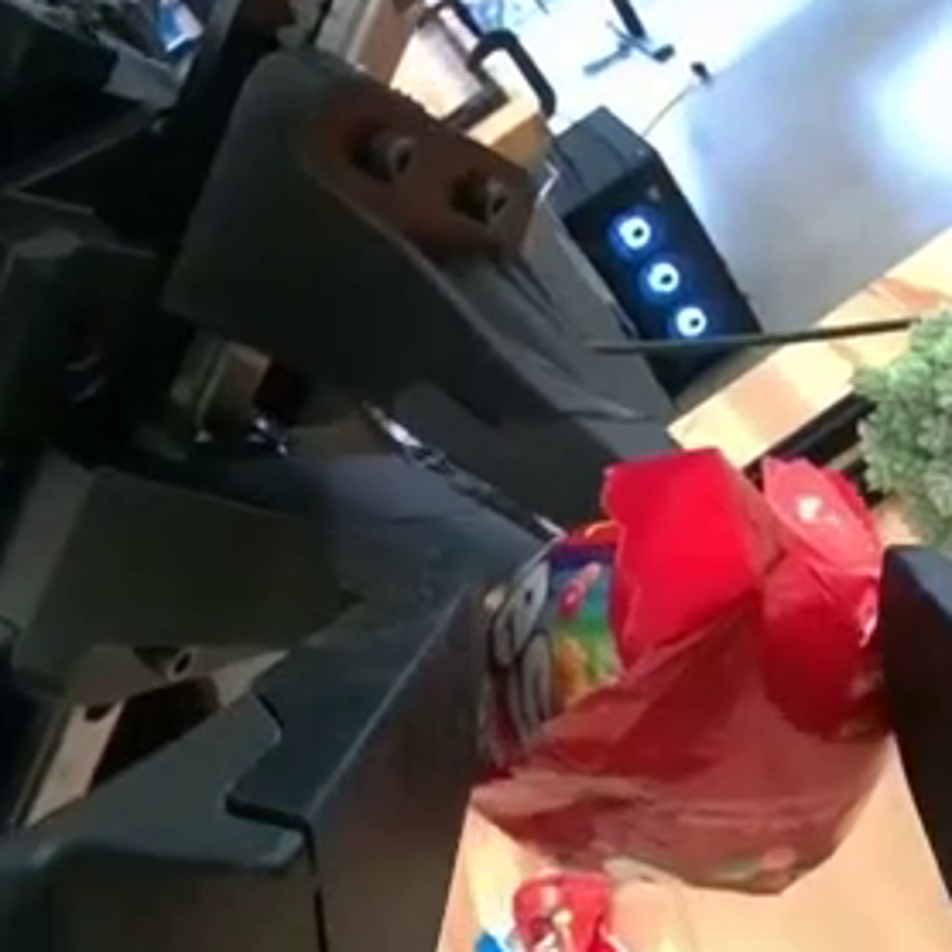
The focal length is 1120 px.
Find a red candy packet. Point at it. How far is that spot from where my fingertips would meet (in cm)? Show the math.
Where the fingertips would meet: at (712, 609), depth ≈ 10.9 cm
Red candy packet: at (696, 775), depth ≈ 9.7 cm
Ahead = object depth - fingertip depth = 9.7 - 10.9 = -1.2 cm
Right of the fingertips ≈ -0.2 cm
Down from the fingertips ≈ 1.2 cm
Distance = sqrt(ahead^2 + right^2 + down^2) = sqrt((-1.2)^2 + (-0.2)^2 + 1.2^2) = 1.7 cm
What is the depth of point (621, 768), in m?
0.10
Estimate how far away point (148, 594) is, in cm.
12.2
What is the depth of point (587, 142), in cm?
235.0
